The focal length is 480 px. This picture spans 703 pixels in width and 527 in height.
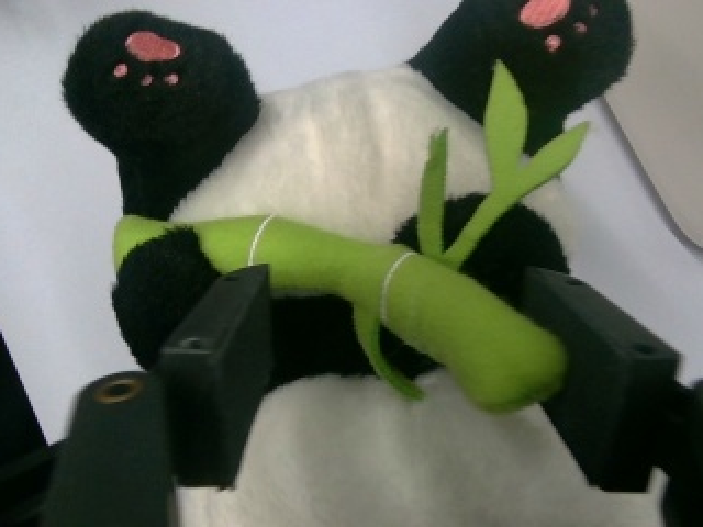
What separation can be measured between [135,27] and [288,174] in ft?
0.160

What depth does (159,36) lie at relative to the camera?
11.2cm

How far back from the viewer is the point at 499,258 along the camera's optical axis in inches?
4.84

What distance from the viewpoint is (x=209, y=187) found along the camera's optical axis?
0.124 m

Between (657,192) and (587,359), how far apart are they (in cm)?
21.6

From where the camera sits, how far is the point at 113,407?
0.062m

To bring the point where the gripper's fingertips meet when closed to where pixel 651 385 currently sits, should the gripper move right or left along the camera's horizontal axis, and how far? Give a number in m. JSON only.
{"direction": "right", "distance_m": 0.033}

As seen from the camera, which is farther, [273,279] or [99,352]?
[99,352]

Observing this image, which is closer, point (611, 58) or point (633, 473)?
point (633, 473)

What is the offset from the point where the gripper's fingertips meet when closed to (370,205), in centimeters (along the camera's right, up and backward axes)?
(-0.4, 2.1, -0.8)

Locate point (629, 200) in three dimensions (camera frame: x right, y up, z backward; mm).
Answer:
(143, 32, -244)

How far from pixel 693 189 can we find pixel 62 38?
1.181 feet

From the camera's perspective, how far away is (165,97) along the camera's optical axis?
0.363 feet

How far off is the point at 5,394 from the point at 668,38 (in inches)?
17.97

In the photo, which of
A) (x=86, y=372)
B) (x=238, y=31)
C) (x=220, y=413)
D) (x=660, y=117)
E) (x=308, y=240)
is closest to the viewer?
(x=220, y=413)

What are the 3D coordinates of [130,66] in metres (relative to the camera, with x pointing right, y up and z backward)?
(-0.051, 0.045, -0.109)

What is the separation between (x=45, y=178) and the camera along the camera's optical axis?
25.2cm

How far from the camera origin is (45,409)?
8.38 inches

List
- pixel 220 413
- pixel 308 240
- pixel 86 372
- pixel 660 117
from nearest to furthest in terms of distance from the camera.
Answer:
pixel 220 413, pixel 308 240, pixel 86 372, pixel 660 117

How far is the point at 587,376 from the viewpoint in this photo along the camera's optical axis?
0.241ft

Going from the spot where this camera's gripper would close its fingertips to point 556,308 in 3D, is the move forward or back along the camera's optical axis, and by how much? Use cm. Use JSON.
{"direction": "back", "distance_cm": 2.9}

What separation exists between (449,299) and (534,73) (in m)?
0.062

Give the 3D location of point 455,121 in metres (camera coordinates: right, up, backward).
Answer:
(0.027, 0.037, -0.124)

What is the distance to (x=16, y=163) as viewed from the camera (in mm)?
254

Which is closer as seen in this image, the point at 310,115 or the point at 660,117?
the point at 310,115

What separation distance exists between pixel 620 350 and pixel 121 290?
0.341ft

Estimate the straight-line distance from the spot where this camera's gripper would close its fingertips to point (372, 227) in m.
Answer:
0.018
